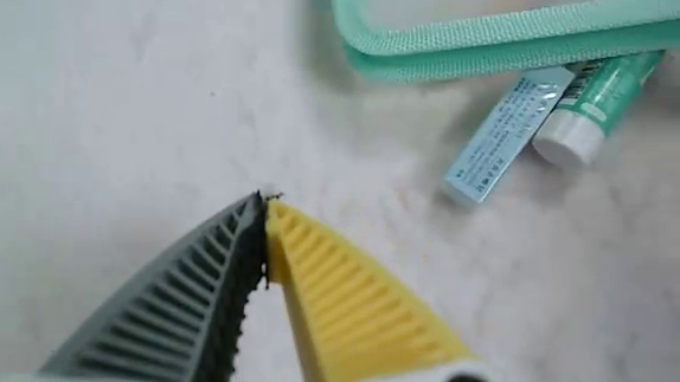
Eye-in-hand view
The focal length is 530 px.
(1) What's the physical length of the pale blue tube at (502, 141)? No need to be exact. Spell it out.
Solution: Two inches.
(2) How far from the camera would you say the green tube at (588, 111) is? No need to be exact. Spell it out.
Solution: Seven inches.
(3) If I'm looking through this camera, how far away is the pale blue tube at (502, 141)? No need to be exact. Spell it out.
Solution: Seven inches.
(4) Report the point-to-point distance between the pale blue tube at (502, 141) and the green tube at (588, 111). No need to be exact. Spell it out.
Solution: One inch.
